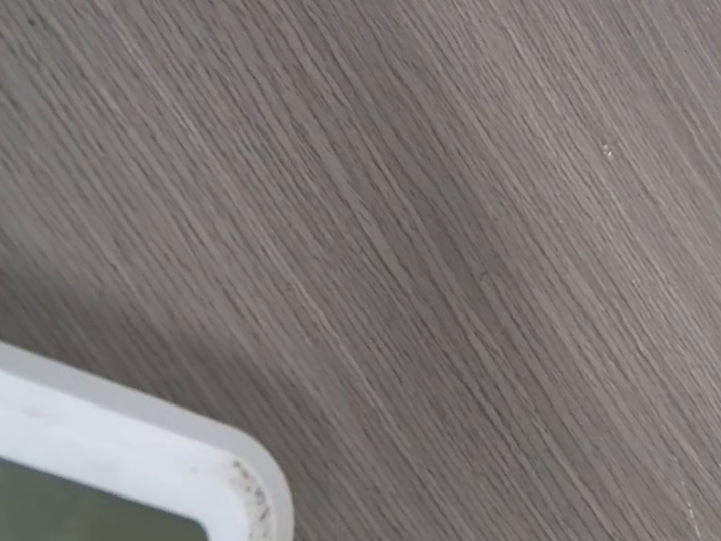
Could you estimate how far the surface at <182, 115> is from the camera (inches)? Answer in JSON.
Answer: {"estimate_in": 7.0}
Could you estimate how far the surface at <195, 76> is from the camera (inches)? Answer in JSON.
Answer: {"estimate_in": 7.2}
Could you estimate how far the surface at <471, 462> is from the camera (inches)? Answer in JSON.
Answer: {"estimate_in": 6.8}
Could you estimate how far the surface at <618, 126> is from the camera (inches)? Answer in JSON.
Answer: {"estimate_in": 9.0}
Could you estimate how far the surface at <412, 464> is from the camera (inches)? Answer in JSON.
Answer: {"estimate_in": 6.6}
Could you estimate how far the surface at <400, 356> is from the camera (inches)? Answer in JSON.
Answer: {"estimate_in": 6.9}
